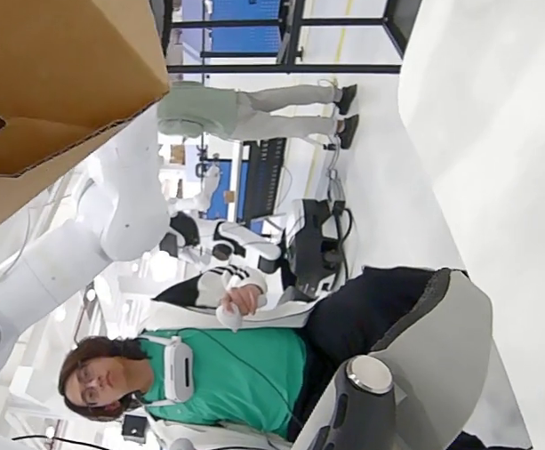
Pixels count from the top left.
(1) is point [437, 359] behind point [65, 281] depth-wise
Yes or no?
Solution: no
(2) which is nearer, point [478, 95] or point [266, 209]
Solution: Between point [266, 209] and point [478, 95], the nearer to the camera turns out to be point [478, 95].
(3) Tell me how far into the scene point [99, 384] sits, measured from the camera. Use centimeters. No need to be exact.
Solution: From the lens, point [99, 384] is about 106 centimeters away.
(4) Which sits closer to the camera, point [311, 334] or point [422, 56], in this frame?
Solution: Between point [311, 334] and point [422, 56], the lens is nearest to point [422, 56].
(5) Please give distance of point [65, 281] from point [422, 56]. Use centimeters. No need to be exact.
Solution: A string stretched from point [65, 281] to point [422, 56] would measure 48 centimeters.
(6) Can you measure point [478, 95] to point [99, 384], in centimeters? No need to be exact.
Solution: The distance separating point [478, 95] and point [99, 384] is roughly 107 centimeters.
